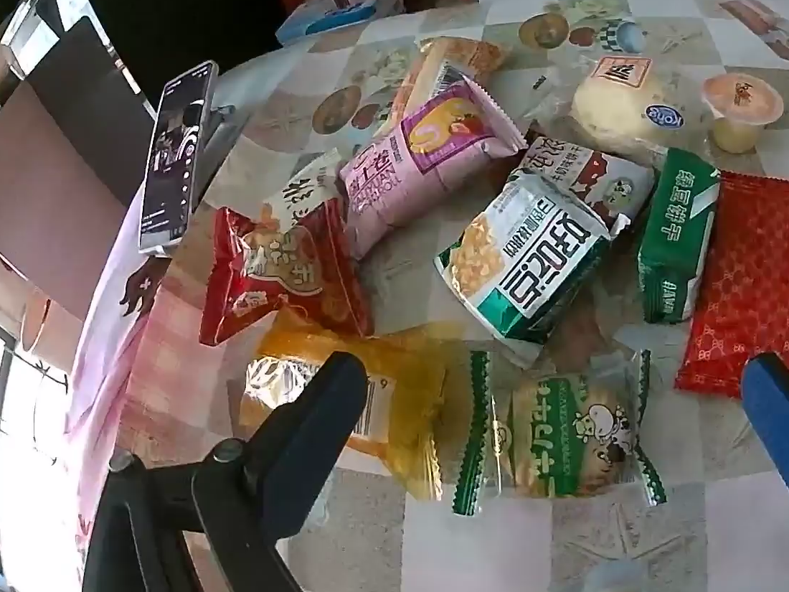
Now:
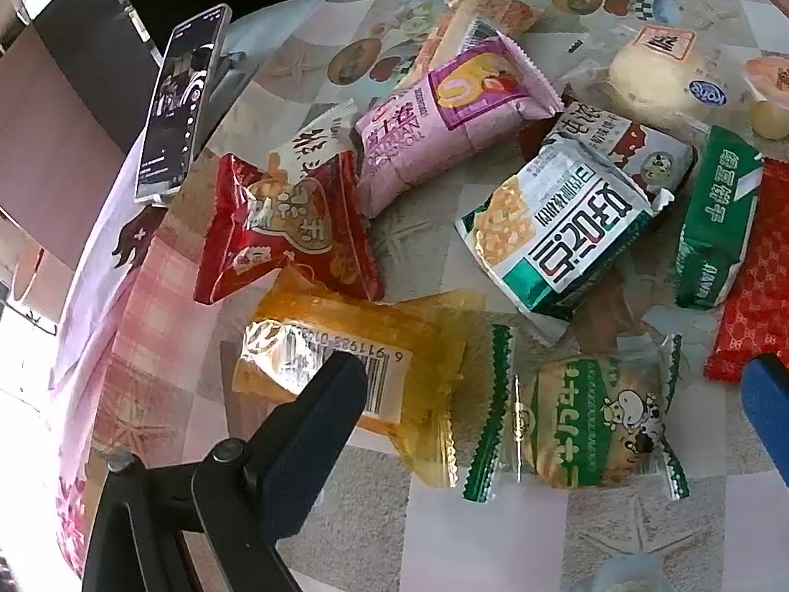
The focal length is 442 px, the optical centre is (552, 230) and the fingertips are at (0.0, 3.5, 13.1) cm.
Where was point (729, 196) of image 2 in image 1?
[685, 214]
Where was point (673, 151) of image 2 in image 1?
[634, 176]
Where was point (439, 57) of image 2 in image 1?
[412, 104]
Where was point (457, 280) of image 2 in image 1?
[438, 312]
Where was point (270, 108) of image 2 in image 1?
[261, 160]
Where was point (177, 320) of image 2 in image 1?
[185, 361]
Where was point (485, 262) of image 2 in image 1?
[461, 294]
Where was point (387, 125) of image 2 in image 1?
[367, 172]
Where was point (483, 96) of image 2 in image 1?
[451, 140]
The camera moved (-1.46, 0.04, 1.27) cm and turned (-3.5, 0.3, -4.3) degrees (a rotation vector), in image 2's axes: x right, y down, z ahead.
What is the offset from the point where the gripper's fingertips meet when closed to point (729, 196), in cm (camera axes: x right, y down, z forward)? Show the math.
Same point in image 1: (685, 214)
Lens distortion: too large to triangulate
Estimated depth ≈ 16.1 cm
Right of the camera ≈ 6.8 cm
Down from the camera ≈ -1.3 cm
From the fingertips = (right, down, depth) - fingertips = (6.8, -1.3, 16.1) - (0.0, 3.5, 13.1) = (6.8, -4.8, 3.0) cm
Between the fingers? no
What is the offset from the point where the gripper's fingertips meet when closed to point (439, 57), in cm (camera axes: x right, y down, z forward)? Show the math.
Same point in image 1: (412, 104)
Lens distortion: large, but it has little effect on this depth
With the camera's turn undone = (412, 104) rotated by (3.5, -0.3, 4.3) degrees = (418, 63)
Parallax in x = 418 - 439 = -21 px
Pixels from centre = 418 - 552 = -134 px
Depth = (focal length · move right - pixels from centre · move ahead) / parallax = (442 · (-1.46) - (-134) · 1.27) / (-21) = (-645.32 - (-170.18)) / (-21) = -475.14 / (-21) = 22.6 cm
Right of the camera ≈ -6.3 cm
Down from the camera ≈ -9.6 cm
From the fingertips = (right, down, depth) - fingertips = (-6.3, -9.6, 22.6) - (0.0, 3.5, 13.1) = (-6.3, -13.1, 9.5) cm
Between the fingers? no
